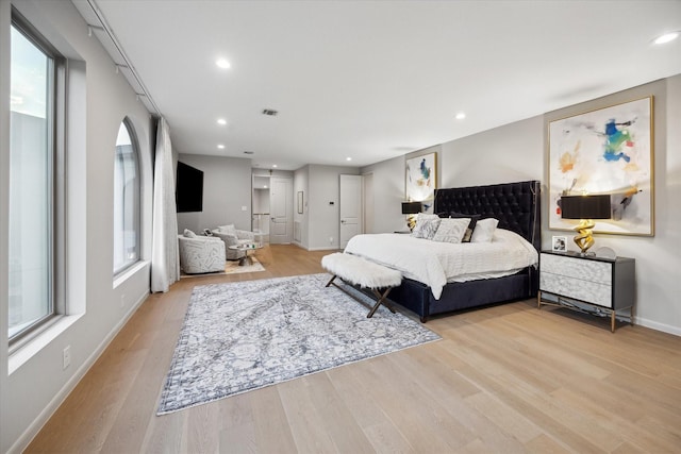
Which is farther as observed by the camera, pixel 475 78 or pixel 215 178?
pixel 215 178

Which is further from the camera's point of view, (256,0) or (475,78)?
(475,78)

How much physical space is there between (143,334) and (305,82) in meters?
2.91

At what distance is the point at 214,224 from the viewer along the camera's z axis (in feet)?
22.9

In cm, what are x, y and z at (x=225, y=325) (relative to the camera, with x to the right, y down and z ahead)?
(-115, 98, 282)

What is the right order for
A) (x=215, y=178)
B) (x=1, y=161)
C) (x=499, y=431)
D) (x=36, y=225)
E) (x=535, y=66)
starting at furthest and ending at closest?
(x=215, y=178) > (x=535, y=66) > (x=36, y=225) > (x=499, y=431) > (x=1, y=161)

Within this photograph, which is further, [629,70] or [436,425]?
[629,70]

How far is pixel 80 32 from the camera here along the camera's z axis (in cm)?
195

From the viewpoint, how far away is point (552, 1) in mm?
1773

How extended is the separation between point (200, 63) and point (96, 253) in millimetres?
1828

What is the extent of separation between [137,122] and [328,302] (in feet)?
10.3

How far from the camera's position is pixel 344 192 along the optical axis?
325 inches

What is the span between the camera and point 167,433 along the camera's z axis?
1.46 metres

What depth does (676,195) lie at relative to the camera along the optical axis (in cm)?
269

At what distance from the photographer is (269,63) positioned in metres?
2.54

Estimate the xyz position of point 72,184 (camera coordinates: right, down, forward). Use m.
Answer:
(-1.87, -0.30, 1.98)

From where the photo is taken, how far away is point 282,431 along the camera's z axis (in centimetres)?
148

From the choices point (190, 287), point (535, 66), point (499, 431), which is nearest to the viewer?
point (499, 431)

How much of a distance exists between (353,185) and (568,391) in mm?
7030

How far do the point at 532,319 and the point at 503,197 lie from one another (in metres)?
1.85

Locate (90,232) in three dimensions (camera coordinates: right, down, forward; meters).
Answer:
(-1.85, 0.04, 2.11)

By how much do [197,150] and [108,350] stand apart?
4.97m

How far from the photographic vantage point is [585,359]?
2225 mm
